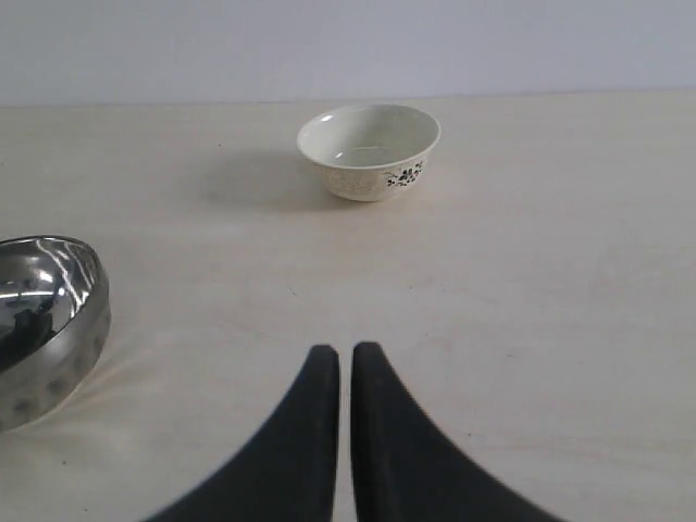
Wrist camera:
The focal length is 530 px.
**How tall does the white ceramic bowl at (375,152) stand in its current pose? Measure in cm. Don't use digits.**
Five centimetres.

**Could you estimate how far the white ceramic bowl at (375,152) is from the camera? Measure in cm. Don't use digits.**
Fifty-two centimetres.

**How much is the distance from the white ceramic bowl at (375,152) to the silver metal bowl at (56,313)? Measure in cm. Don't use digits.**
Thirty centimetres.

